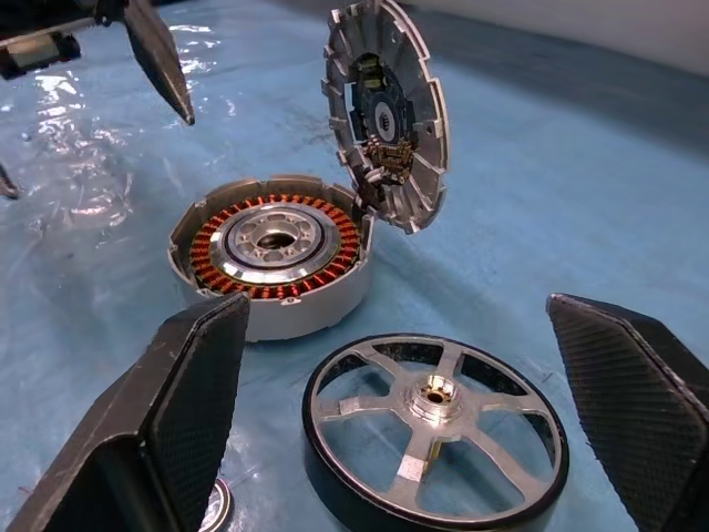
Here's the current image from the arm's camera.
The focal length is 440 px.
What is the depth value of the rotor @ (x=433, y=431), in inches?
5.2 in.
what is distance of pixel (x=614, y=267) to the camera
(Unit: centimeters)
23.1 cm.
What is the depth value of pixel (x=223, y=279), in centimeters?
18.5 cm.
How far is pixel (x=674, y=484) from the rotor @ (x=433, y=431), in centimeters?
7.4 cm.
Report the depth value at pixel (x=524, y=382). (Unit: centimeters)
15.8 cm.
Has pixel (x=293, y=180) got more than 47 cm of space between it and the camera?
No.
